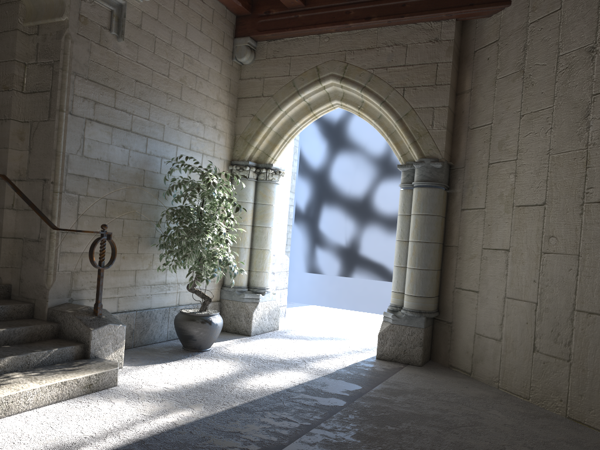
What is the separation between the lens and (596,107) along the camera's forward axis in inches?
127

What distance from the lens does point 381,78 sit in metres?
4.62

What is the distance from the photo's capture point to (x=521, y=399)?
11.8 ft

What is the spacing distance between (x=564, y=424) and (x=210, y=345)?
2.64m

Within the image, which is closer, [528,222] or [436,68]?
[528,222]

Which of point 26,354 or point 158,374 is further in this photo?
point 158,374

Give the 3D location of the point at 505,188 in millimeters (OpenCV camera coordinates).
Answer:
(1560, -458, 3944)

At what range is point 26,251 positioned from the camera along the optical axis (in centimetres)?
359

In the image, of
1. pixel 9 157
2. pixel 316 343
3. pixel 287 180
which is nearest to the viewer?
pixel 9 157

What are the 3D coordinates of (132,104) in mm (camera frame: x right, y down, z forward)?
(-1301, -1125, 4023)

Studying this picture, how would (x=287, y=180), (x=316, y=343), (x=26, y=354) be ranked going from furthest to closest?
(x=287, y=180) > (x=316, y=343) > (x=26, y=354)

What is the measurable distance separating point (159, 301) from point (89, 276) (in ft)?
2.64

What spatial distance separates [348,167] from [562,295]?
3792 millimetres

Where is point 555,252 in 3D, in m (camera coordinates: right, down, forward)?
(1.70, 0.02, 3.44)

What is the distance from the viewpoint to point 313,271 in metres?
6.93

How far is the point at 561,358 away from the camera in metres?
3.34

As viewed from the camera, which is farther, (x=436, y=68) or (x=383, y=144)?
(x=383, y=144)

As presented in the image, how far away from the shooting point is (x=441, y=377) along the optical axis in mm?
4088

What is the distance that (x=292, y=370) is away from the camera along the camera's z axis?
3922mm

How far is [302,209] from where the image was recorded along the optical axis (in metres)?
7.02

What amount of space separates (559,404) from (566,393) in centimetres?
10

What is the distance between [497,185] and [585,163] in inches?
31.6

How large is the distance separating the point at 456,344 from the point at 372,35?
2.82m
